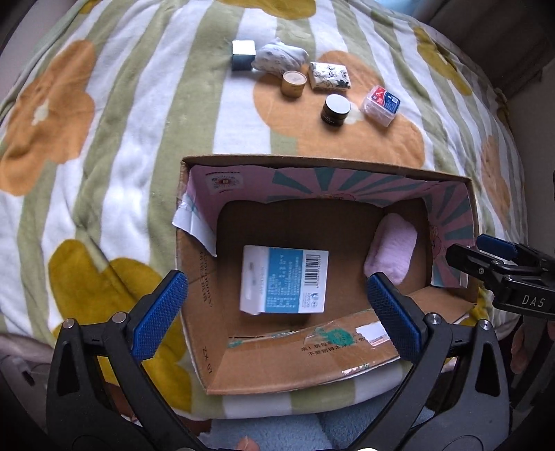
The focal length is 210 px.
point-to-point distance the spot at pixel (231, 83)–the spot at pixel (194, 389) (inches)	16.3
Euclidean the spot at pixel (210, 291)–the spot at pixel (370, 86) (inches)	15.5
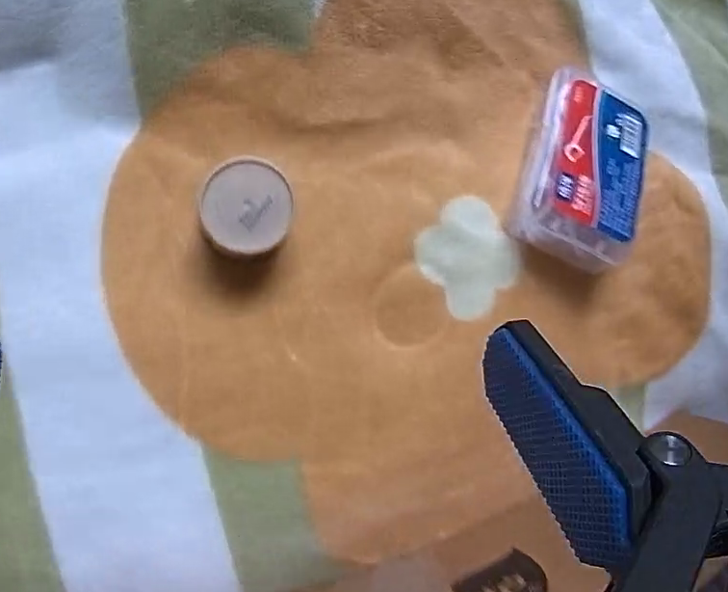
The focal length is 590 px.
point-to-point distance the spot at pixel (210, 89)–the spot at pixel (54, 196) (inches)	2.8
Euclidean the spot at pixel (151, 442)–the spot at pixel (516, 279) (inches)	6.2
